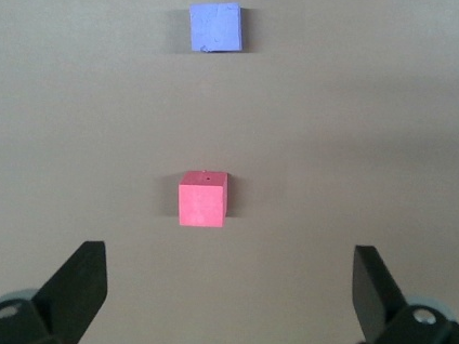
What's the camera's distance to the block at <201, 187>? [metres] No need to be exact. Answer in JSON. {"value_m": 0.56}
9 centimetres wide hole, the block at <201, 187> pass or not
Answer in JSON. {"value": true}
